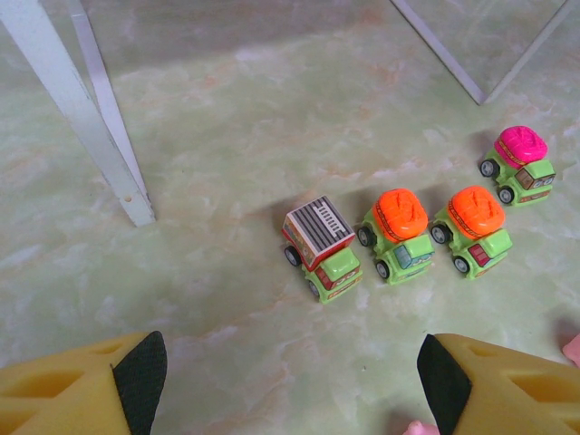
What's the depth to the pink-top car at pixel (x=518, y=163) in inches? 9.4
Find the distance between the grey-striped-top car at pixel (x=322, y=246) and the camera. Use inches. 7.2
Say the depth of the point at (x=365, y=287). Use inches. 8.4
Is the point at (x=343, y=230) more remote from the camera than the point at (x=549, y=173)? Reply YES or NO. NO
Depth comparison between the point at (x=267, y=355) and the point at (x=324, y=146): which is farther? point at (x=324, y=146)
